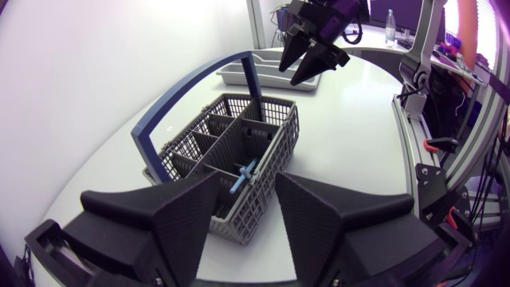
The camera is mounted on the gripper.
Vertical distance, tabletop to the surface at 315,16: 0.25 metres
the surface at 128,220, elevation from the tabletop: 0.24 metres
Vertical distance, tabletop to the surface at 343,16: 0.25 metres
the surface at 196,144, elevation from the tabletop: 0.08 metres
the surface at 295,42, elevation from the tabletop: 0.19 metres
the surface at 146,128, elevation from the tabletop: 0.21 metres
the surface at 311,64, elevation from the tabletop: 0.17 metres
